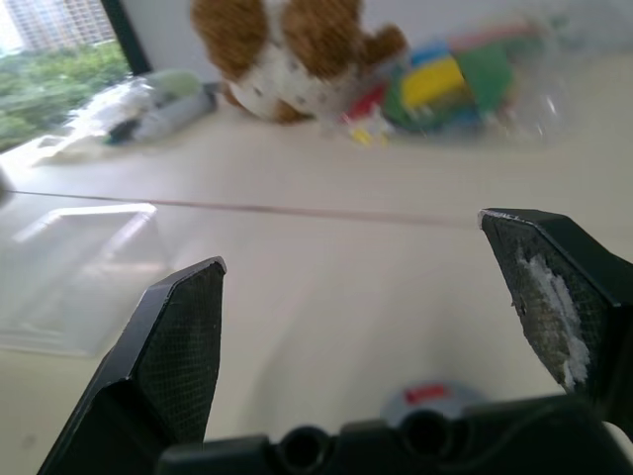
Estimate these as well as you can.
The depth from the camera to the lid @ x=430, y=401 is 15.0 cm.
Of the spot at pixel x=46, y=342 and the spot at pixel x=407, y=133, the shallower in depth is the spot at pixel x=46, y=342.
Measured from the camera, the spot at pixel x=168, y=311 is 7.1 cm away.
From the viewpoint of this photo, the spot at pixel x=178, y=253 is 28.7 cm away.
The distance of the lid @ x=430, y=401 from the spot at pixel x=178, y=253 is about 20.6 cm.
